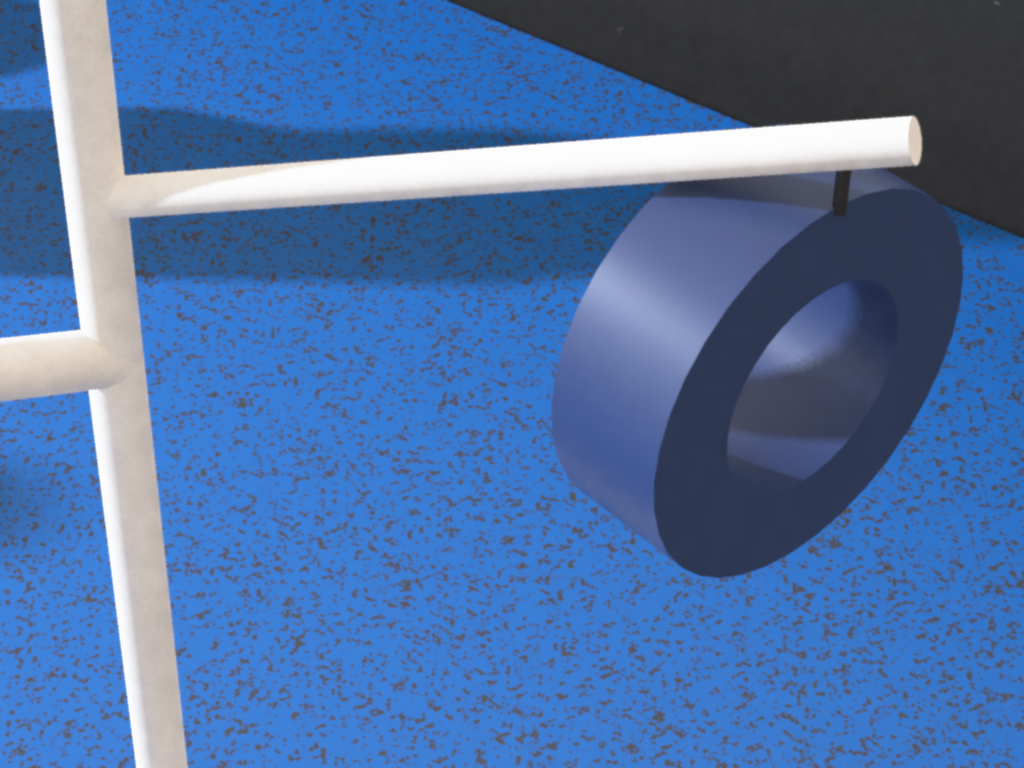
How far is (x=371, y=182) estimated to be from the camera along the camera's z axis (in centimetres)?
32.1

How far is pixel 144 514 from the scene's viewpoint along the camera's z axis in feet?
1.233

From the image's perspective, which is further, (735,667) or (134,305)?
(735,667)

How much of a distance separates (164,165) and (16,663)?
24.5cm

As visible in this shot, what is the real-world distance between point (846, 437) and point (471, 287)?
1.631ft

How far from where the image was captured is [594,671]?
0.690m

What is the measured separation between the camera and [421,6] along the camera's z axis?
964 millimetres

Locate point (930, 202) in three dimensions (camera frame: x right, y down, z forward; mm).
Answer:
(54, -23, 316)

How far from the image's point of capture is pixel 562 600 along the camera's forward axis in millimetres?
711

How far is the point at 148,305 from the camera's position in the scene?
815 millimetres

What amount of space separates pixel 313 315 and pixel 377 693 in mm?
172

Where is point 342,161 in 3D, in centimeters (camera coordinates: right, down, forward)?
(-2.2, -2.9, 32.4)

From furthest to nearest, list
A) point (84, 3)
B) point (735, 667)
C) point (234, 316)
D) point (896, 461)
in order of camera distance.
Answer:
point (234, 316)
point (896, 461)
point (735, 667)
point (84, 3)

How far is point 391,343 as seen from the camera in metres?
0.801

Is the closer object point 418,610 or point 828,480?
point 828,480

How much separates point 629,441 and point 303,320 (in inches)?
20.17

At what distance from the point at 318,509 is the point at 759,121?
1.032 feet

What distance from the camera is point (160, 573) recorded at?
38.6cm

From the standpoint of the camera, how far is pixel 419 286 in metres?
0.825

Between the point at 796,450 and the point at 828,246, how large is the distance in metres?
0.039

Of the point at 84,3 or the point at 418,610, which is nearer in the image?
the point at 84,3

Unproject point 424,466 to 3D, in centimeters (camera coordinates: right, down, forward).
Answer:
(-2.7, 2.5, 75.5)

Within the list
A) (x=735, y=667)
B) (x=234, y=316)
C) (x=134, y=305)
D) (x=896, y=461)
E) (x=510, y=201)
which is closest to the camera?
(x=134, y=305)
